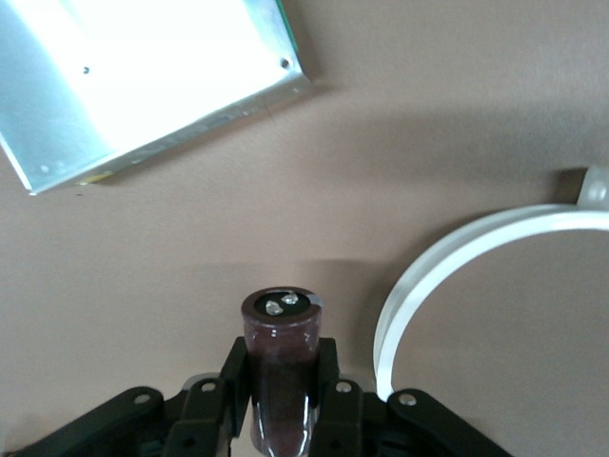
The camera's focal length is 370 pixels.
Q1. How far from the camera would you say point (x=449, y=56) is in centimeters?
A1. 16.0 cm

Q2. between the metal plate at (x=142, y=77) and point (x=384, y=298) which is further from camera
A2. point (x=384, y=298)

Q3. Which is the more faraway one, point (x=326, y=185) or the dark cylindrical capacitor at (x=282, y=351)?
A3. point (x=326, y=185)

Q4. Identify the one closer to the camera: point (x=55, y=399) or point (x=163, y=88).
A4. point (x=163, y=88)

